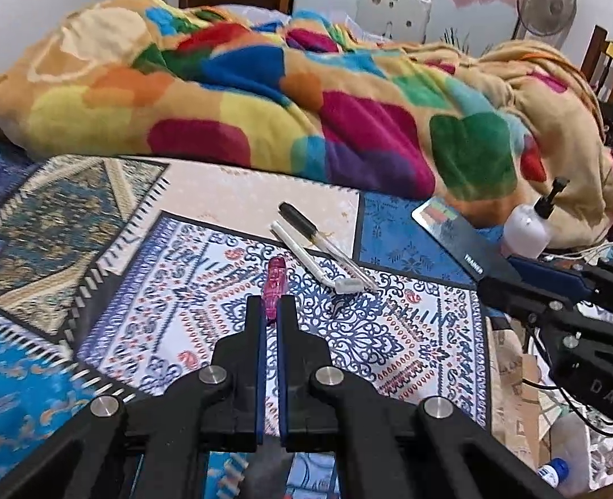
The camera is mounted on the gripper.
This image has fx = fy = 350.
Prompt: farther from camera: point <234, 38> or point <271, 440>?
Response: Point <234, 38>

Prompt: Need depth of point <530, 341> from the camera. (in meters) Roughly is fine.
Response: 0.39 m

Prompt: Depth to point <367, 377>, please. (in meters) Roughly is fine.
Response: 0.25 m

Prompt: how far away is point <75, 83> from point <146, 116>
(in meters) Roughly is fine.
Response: 0.17 m

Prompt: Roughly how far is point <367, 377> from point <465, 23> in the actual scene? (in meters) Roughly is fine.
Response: 2.24 m

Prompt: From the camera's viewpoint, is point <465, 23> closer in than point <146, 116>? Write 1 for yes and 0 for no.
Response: 0

